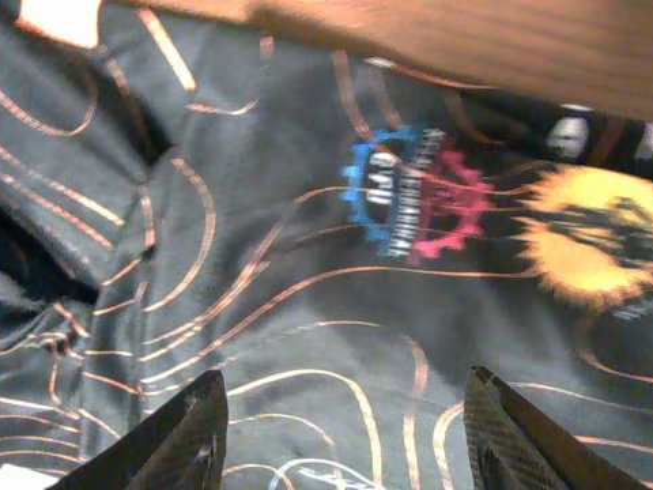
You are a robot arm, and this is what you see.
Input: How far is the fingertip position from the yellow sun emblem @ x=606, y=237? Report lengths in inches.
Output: My estimate: 3.0 inches.
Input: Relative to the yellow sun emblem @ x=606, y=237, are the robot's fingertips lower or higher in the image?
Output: In the image, the robot's fingertips appear lower than the yellow sun emblem @ x=606, y=237.
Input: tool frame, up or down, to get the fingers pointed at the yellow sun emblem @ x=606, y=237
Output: The gripper should go up.
